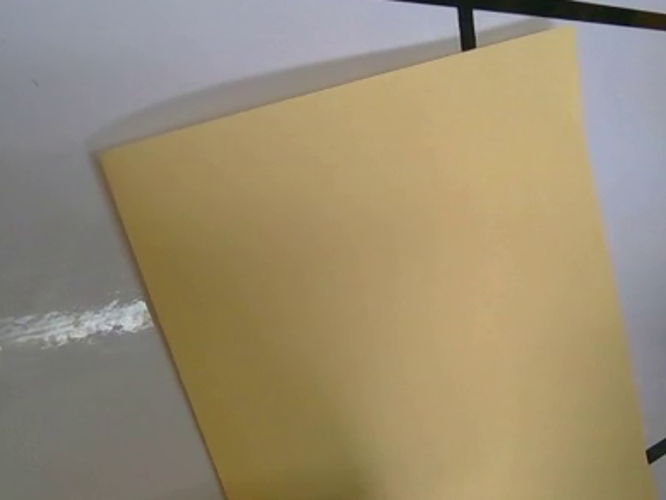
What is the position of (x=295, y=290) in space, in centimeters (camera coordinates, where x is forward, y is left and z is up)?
(9.7, 0.5, -0.6)

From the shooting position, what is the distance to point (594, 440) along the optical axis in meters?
0.139

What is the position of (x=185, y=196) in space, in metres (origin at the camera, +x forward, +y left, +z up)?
(0.088, 0.019, 0.007)

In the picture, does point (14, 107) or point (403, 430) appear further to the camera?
point (403, 430)

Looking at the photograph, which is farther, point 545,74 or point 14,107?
point 545,74

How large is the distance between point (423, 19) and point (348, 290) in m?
0.047

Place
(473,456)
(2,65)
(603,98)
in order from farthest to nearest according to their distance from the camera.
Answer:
(603,98)
(473,456)
(2,65)

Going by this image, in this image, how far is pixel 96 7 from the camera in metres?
0.083

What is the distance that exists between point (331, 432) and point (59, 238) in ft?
0.153

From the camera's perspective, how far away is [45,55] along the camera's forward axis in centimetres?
7.9

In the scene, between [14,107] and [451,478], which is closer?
[14,107]

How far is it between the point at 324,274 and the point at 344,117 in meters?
0.024

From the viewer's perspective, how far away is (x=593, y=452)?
138mm

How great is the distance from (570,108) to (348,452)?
0.272ft

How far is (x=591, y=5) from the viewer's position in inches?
5.59

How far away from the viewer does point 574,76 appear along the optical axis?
0.138 meters

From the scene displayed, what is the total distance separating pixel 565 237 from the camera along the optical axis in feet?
0.441

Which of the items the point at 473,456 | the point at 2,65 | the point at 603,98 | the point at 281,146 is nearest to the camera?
the point at 2,65

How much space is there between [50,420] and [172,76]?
0.044 metres

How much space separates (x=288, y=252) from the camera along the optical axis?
0.096m

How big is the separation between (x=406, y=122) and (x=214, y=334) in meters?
0.047

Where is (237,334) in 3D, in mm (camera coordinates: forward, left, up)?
(91, 13, -11)

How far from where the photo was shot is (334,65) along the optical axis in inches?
4.04
